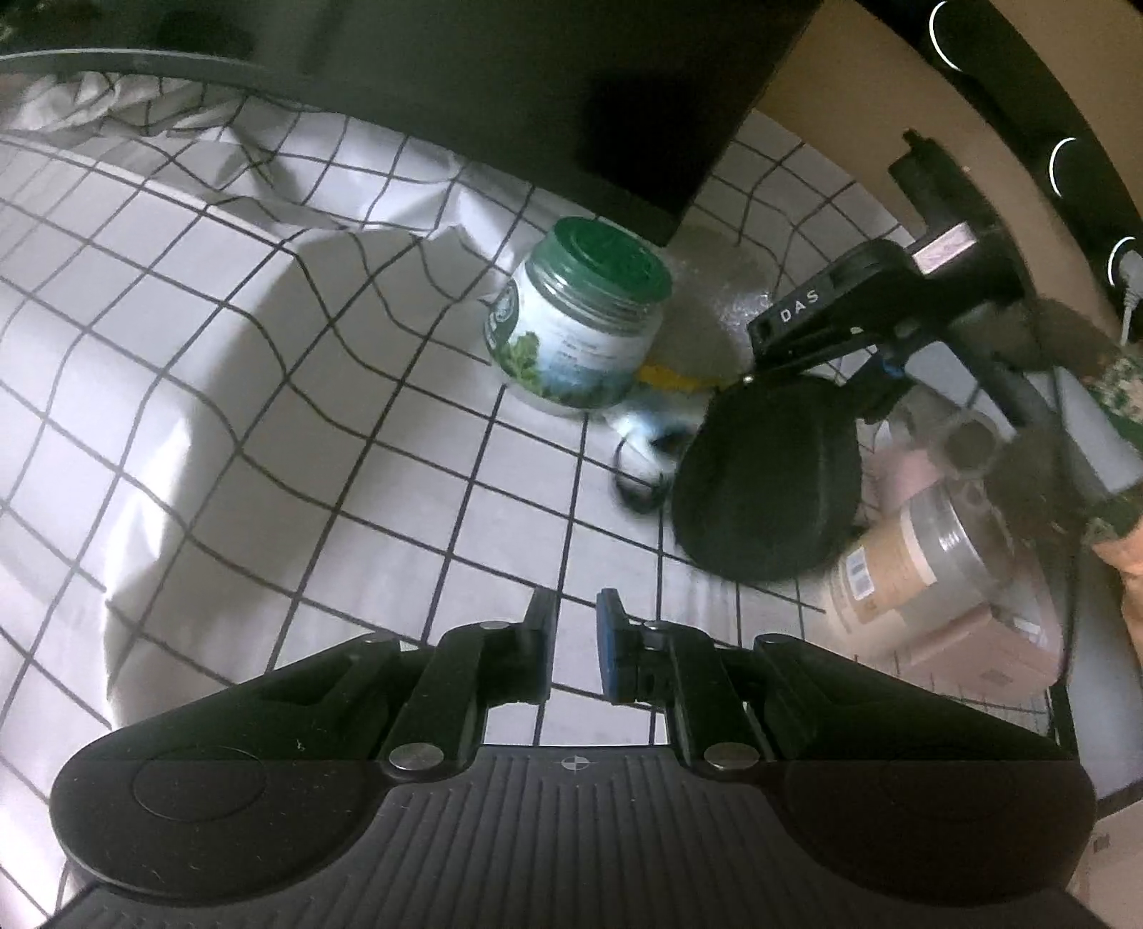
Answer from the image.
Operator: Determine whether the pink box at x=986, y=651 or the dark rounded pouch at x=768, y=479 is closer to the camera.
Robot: The dark rounded pouch.
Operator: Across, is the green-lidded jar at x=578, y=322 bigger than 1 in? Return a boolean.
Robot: True
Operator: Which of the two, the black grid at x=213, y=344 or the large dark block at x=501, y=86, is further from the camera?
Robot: The large dark block.
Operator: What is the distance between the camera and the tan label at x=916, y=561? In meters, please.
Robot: 0.230 m.
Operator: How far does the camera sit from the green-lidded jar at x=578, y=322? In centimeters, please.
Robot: 22.8 cm.
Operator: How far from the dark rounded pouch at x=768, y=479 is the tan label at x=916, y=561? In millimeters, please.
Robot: 93 mm.
